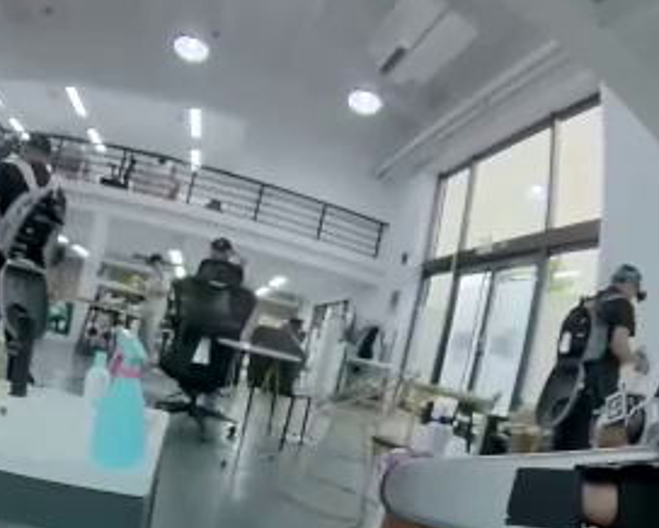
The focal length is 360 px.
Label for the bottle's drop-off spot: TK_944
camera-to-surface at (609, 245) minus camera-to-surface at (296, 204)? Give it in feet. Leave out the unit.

-12.5

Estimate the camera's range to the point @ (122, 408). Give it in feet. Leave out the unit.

1.4

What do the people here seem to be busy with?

People wearing back-mounted gear seem to be working at tables, though the exact task isn't clear.

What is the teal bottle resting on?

A white tabletop

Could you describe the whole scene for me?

This is a bright, high-ceilinged indoor space with an upper level behind a dark railing and tall windows on the right. Several people are around the room, some wearing caps and bulky gear on their backs, among tables and chairs. A teal bottle with a pink top stands on a white surface in the foreground.

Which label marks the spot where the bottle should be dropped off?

TK_944

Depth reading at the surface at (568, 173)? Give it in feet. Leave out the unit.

13.8

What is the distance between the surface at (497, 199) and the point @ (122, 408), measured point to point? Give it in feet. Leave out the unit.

18.6

